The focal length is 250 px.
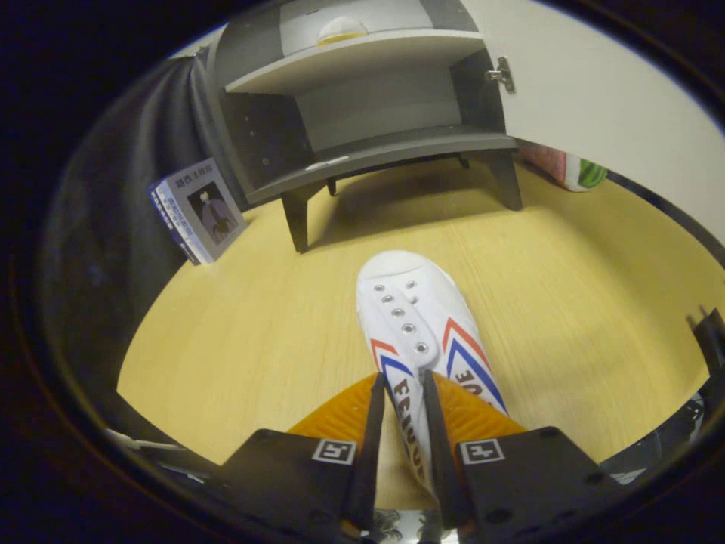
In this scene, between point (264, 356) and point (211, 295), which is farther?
point (211, 295)

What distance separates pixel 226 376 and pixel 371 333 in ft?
0.65

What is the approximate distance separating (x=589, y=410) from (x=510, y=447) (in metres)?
0.11

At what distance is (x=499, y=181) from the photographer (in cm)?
27.5

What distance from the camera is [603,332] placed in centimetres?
11.7

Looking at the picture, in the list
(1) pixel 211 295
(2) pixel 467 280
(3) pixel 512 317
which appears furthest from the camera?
(1) pixel 211 295

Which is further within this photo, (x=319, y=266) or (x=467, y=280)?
(x=319, y=266)

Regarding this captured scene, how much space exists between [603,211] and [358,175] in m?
0.56

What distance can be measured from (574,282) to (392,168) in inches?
21.16

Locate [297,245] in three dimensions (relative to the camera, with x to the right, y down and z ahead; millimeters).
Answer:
(-98, -45, 363)

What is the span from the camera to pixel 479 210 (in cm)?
30.4

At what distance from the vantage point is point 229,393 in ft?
0.67

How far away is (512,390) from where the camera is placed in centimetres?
12.3

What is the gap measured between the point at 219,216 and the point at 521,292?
2.099 ft

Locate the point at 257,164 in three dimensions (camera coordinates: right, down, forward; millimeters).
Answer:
(-157, -173, 300)

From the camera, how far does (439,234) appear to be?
0.29 meters

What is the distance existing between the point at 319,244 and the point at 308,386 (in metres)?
0.24

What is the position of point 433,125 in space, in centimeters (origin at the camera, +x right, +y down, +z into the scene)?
(13.5, -37.5, 43.8)

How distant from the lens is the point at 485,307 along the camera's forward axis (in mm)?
185

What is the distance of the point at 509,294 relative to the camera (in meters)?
0.18

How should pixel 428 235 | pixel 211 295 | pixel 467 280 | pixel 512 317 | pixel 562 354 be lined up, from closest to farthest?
pixel 562 354
pixel 512 317
pixel 467 280
pixel 428 235
pixel 211 295

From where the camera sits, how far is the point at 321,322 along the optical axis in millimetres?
239

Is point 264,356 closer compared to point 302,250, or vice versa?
point 264,356
